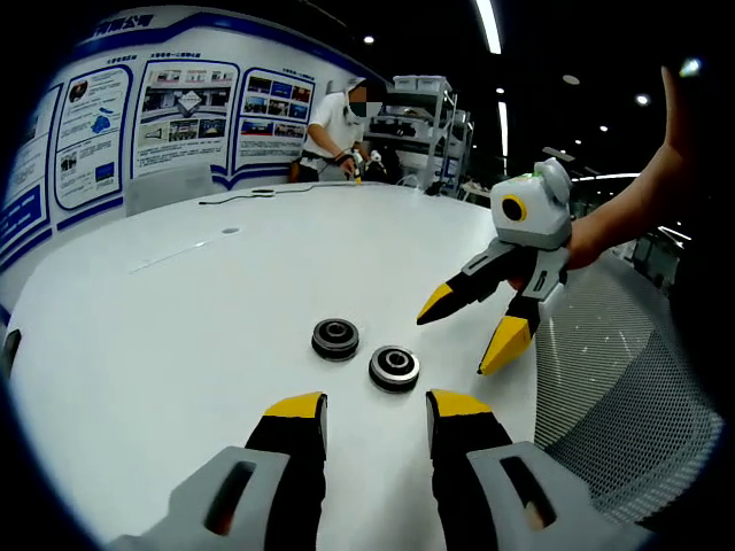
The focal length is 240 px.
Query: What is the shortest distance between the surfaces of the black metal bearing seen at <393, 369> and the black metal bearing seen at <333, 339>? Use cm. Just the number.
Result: 2
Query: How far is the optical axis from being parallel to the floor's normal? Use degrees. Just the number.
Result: 63
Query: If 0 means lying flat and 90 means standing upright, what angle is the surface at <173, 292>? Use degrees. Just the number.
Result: 0
